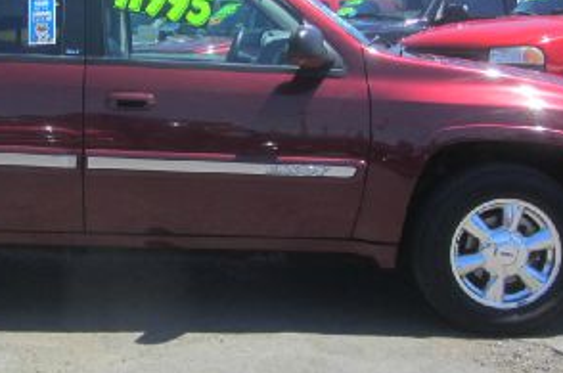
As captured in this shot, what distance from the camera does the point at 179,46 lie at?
4675 mm

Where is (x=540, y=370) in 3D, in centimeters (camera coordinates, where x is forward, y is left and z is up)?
(456, -110, -78)

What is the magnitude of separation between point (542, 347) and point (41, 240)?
2365mm

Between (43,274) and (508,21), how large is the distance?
16.0 ft

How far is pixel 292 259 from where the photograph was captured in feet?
19.7

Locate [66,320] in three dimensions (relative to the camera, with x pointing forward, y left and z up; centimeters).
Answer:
(493, 106, -66)

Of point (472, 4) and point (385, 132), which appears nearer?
point (385, 132)

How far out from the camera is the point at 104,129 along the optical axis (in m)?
4.53

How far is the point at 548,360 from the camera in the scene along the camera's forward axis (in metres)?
4.68

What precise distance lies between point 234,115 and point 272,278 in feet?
4.82

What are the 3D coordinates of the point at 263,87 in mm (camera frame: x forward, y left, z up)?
(4604, 82, 454)

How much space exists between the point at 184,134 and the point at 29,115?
2.35ft

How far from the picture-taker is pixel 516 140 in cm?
472

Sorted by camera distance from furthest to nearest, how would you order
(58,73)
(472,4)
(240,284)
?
(472,4) → (240,284) → (58,73)

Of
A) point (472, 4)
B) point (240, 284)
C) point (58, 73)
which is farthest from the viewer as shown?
point (472, 4)

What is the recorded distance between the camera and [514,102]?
473 centimetres

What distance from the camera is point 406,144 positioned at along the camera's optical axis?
4664 mm

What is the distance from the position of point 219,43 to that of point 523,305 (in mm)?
1864

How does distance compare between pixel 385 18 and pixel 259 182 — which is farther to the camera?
pixel 385 18

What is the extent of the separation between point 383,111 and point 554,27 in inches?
161

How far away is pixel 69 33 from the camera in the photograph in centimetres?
458

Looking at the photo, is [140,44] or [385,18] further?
[385,18]

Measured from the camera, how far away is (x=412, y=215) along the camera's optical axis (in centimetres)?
488
